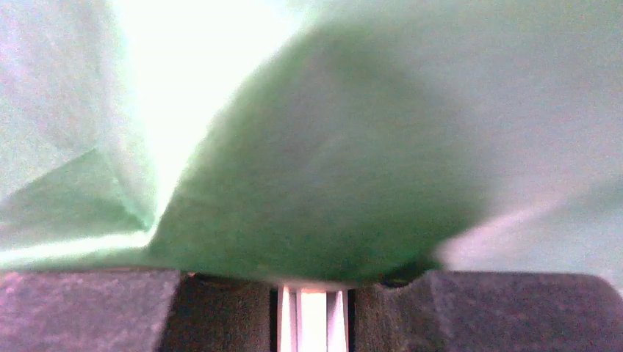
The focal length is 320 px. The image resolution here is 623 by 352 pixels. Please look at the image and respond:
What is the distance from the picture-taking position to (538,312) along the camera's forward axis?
3.2 cm

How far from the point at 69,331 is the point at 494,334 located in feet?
0.14

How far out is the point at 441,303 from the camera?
0.107ft

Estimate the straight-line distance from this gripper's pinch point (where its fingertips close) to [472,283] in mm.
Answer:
117

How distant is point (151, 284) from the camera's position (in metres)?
0.03

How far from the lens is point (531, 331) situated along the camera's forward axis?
31mm

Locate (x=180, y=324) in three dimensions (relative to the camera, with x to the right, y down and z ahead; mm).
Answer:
(-14, 15, 32)

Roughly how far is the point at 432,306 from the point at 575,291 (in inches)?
0.66

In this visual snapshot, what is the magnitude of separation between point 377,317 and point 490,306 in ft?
0.05

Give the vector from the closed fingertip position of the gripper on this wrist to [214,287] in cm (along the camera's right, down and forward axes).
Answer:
(-0.9, -0.4, -11.6)

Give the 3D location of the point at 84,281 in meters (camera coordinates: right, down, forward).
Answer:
(-0.026, 0.011, 0.035)

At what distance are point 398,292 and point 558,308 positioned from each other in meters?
0.02

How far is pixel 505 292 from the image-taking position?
0.111 ft

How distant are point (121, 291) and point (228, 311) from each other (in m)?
0.01

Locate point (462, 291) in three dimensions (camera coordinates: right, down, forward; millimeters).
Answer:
(16, 12, 34)

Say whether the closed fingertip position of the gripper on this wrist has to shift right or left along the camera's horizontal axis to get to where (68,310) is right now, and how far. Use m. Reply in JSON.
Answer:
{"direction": "left", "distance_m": 0.024}

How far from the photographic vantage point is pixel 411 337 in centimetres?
3.2

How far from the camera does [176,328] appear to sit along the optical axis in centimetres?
3.1

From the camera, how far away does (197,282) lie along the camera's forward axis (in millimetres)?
34

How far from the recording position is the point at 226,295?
34 millimetres
